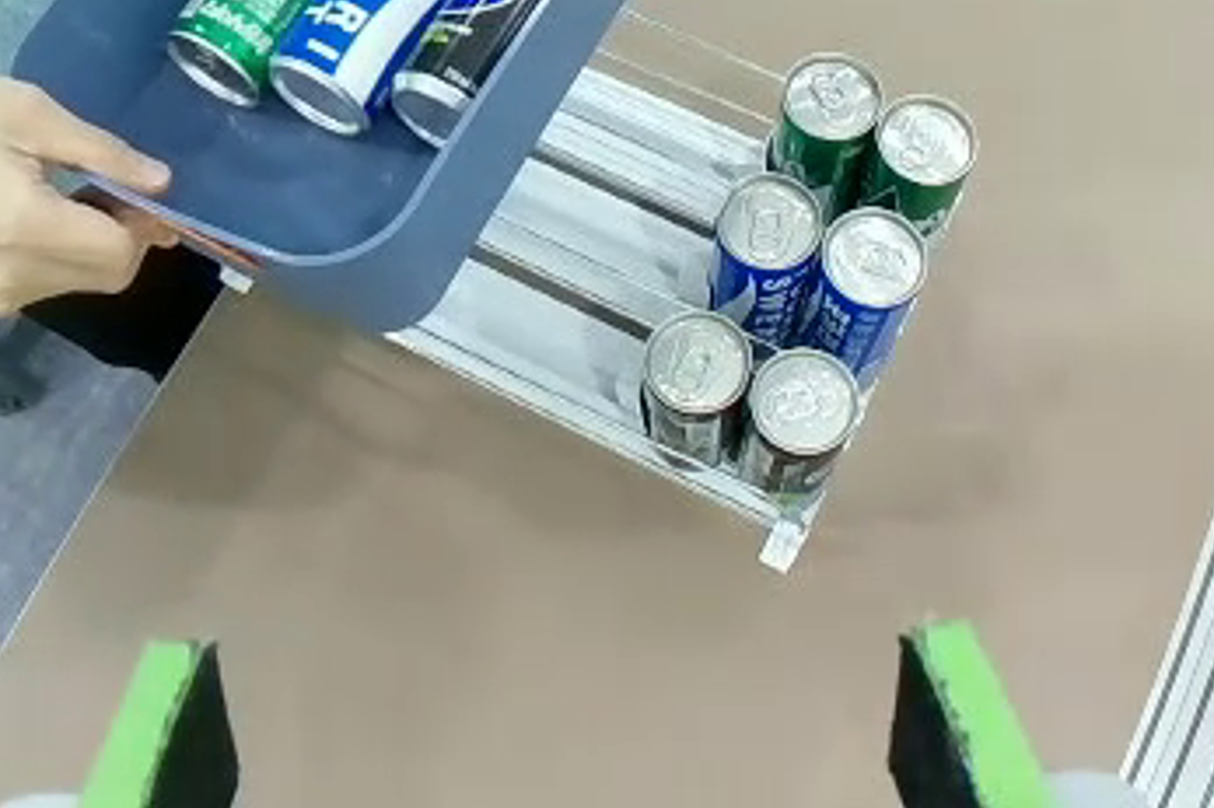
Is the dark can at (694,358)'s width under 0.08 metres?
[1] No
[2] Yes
[2] Yes
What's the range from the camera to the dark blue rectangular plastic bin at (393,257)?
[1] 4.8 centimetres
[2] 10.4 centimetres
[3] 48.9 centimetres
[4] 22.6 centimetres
[3] 48.9 centimetres
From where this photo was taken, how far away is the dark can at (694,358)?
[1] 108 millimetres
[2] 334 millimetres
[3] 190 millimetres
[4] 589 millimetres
[4] 589 millimetres
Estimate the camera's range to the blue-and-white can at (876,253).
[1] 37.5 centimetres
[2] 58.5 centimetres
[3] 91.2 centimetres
[2] 58.5 centimetres
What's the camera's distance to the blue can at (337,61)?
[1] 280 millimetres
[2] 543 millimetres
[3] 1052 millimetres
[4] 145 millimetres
[2] 543 millimetres
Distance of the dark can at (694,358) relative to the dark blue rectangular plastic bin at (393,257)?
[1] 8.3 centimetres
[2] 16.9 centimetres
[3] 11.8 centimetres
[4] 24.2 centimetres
[2] 16.9 centimetres
